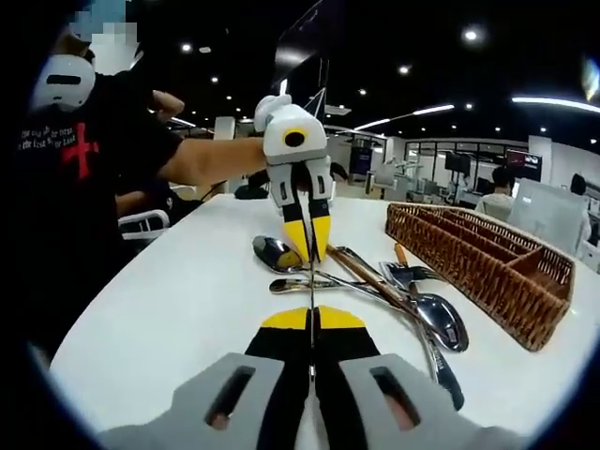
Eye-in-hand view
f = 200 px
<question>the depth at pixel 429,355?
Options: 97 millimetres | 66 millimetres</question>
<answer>97 millimetres</answer>
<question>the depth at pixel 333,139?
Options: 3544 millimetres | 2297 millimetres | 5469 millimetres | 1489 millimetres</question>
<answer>5469 millimetres</answer>
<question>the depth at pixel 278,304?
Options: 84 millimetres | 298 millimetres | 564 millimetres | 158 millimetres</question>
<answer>158 millimetres</answer>
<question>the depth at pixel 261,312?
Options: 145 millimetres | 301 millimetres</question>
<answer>145 millimetres</answer>
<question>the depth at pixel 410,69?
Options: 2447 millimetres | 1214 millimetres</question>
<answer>2447 millimetres</answer>
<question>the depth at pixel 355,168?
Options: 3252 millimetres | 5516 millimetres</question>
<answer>5516 millimetres</answer>
